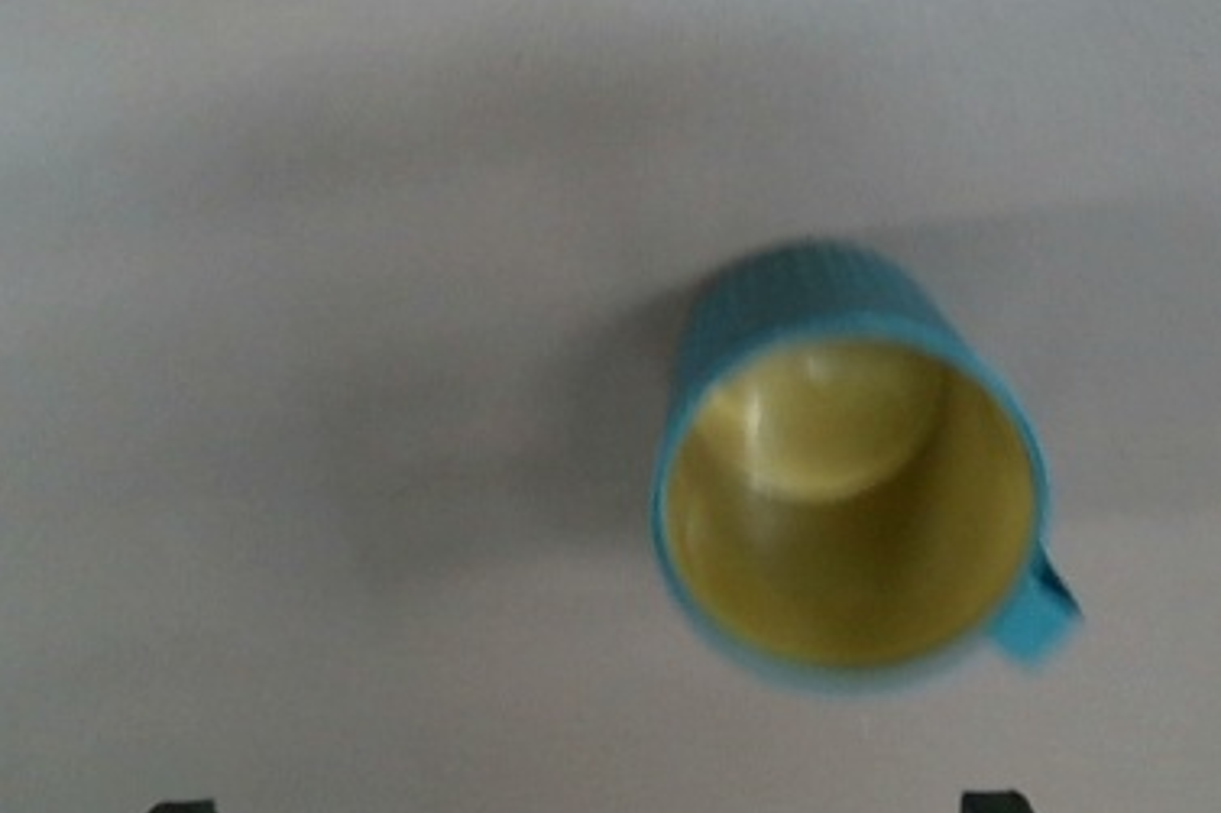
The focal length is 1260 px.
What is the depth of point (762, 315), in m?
0.300
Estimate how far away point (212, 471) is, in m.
0.365
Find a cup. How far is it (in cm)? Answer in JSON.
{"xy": [850, 477], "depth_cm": 35.7}
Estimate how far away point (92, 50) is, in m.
0.331
